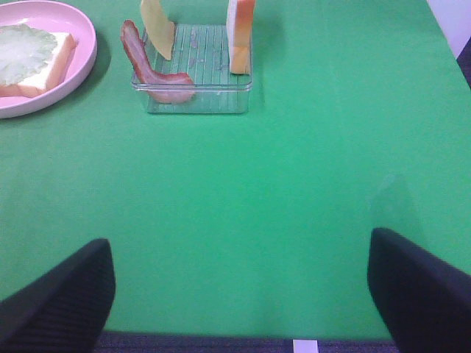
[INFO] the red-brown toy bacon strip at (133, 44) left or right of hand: Left
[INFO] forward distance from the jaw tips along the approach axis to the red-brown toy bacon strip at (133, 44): 32 centimetres
